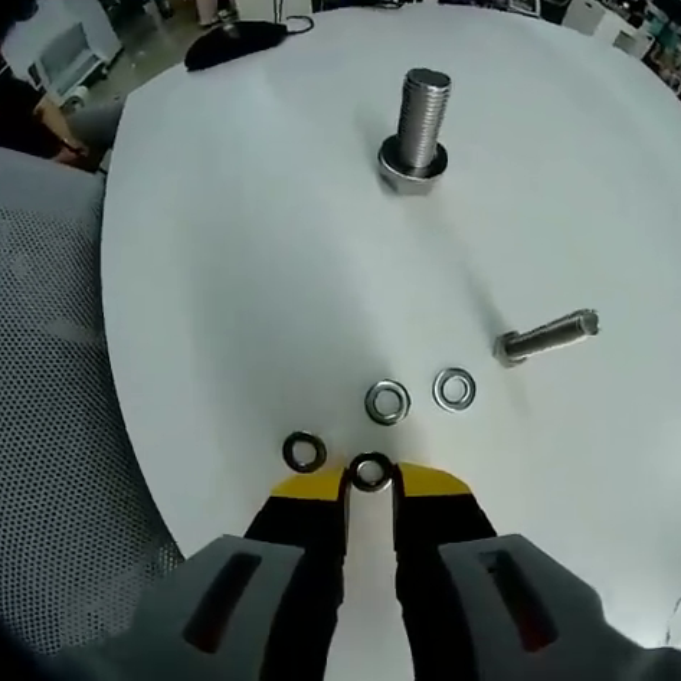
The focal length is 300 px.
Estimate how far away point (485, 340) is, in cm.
13.7
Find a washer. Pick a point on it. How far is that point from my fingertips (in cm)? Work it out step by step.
Where the fingertips would meet: pixel (380, 456), depth: about 12.8 cm
Washer: pixel (448, 375), depth: about 13.4 cm
Ahead = object depth - fingertip depth = 13.4 - 12.8 = 0.6 cm
Right of the fingertips: about 3.2 cm
Down from the fingertips: about -3.6 cm
Straight-line distance = sqrt(ahead^2 + right^2 + down^2) = sqrt(0.6^2 + 3.2^2 + (-3.6)^2) = 4.9 cm
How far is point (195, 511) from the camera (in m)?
0.123
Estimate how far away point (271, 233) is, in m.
0.151
